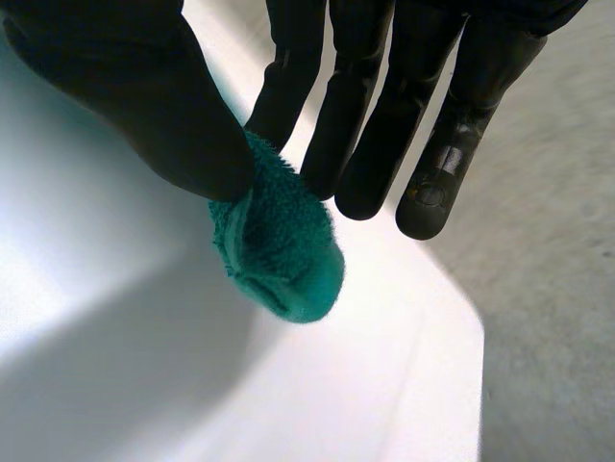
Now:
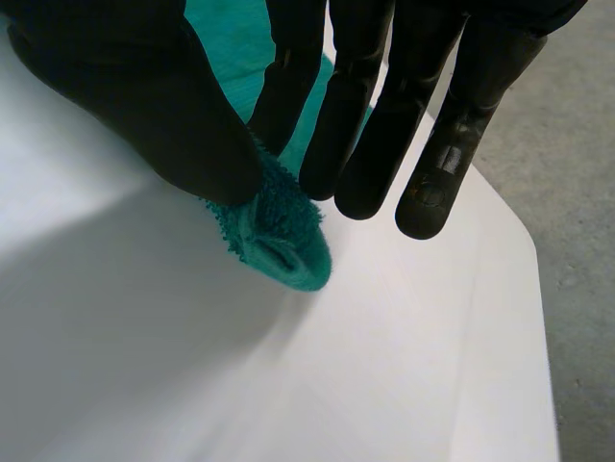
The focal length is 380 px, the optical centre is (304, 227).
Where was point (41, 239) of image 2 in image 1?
out of view
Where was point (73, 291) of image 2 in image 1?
out of view
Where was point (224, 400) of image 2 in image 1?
out of view
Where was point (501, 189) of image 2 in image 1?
[452, 272]
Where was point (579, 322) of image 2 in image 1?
[530, 404]
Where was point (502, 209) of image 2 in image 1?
[451, 294]
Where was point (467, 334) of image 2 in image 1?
[384, 441]
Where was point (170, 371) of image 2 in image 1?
out of view
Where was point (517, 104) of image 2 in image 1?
[464, 198]
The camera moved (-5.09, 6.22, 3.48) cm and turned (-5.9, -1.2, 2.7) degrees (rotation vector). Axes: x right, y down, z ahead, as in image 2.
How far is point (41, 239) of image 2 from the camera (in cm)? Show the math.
In image 1: out of view, so can't triangulate
Depth by eye ≈ 15.1 cm
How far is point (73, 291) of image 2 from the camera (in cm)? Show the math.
In image 1: out of view, so can't triangulate
Depth by eye ≈ 15.1 cm
